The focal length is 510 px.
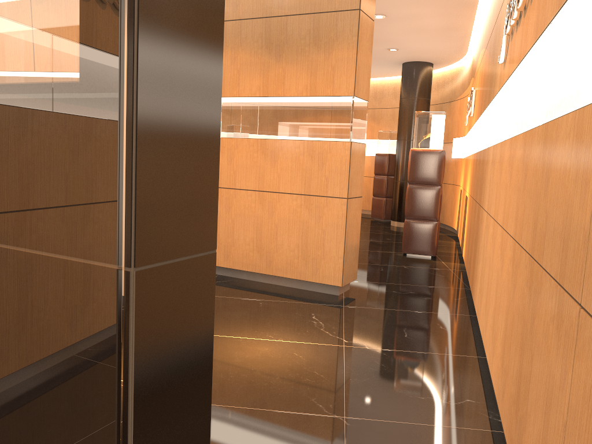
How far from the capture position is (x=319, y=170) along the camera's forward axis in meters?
4.79

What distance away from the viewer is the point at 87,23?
1.21 m

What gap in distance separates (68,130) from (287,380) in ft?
7.06

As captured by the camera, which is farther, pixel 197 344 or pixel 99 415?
pixel 197 344

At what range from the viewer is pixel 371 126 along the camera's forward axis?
496 inches

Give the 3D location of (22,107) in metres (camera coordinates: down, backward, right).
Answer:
(-0.23, -1.04, -0.56)

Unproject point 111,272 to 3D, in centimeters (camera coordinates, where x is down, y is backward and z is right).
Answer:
(13, -138, -50)

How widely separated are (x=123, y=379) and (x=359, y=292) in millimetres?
3749

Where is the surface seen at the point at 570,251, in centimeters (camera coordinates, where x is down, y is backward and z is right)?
(8, -142, 76)

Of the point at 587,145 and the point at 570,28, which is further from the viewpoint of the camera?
the point at 570,28

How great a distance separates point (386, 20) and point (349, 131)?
11.5 feet

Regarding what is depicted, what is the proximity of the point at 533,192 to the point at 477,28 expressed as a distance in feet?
21.5

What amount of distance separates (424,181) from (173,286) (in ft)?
19.3

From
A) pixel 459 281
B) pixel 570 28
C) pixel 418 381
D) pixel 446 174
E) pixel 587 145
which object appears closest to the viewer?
pixel 587 145

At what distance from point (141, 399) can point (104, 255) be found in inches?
18.5

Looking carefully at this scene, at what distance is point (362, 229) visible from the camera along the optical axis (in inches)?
389

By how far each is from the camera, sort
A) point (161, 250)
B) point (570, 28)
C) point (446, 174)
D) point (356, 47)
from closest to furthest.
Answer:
point (161, 250), point (570, 28), point (356, 47), point (446, 174)

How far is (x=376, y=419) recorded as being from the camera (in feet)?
8.37

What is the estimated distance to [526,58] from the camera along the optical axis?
2.61m

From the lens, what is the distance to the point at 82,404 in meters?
1.31

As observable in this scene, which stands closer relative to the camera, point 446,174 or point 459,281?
point 459,281

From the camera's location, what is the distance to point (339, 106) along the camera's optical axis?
4660 millimetres

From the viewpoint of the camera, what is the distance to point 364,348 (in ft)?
11.5
